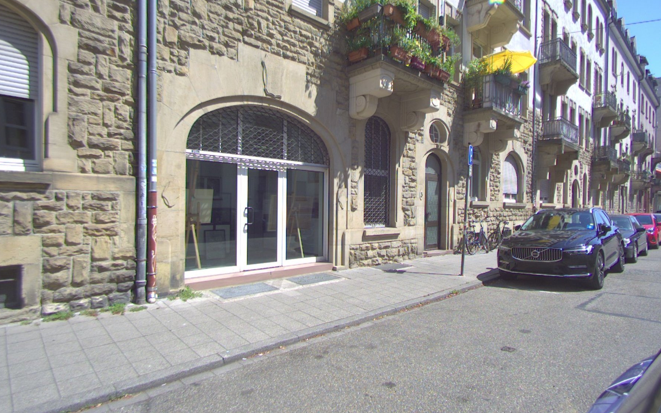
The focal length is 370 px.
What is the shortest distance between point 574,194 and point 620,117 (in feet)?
40.7

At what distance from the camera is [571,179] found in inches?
837

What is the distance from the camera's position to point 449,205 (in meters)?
11.9

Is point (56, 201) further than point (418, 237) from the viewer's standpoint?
No

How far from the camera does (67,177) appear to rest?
4752 mm

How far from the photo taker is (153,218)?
544 cm

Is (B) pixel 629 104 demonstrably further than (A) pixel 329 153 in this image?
Yes

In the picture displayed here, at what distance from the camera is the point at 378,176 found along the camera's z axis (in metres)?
9.65

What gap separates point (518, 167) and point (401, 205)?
9.10 m

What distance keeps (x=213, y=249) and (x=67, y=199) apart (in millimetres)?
4125

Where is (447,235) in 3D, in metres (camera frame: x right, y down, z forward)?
(3.75, 0.88, 11.93)

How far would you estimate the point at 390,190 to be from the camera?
10.0m

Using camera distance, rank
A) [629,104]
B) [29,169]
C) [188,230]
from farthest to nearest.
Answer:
[629,104] > [188,230] > [29,169]

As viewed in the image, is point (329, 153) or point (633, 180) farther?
point (633, 180)

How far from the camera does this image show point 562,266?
7.32 m

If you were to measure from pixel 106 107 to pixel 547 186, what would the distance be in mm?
19863

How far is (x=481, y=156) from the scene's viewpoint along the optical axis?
13.9 metres

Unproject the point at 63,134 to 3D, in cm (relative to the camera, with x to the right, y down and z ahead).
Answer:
(-350, -91, 476)

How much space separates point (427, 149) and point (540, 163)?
974 centimetres

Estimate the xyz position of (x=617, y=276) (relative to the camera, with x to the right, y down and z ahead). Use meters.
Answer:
(6.57, 1.53, 8.57)

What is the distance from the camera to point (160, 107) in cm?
565

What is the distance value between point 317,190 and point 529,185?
38.9 feet

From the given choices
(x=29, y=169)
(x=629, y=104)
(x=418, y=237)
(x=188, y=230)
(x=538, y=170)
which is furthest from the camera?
(x=629, y=104)
